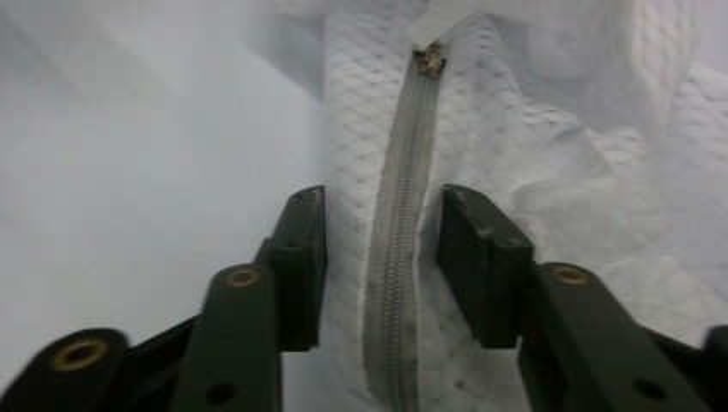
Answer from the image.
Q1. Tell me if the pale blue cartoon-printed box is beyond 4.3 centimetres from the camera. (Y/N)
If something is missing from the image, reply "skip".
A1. skip

Q2. Do you have the grey zipper in sight? (Y/N)
A2. Y

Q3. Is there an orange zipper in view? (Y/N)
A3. N

Q4. How much distance lies between the surface at column 634, row 124 and the surface at column 273, row 181, point to point? Roughly is fine. Don't use digits.
A4. eleven centimetres

Q5. How far does the camera sit from the surface at column 357, row 212? Roughly is fine. Don't use digits.
A5. nine centimetres

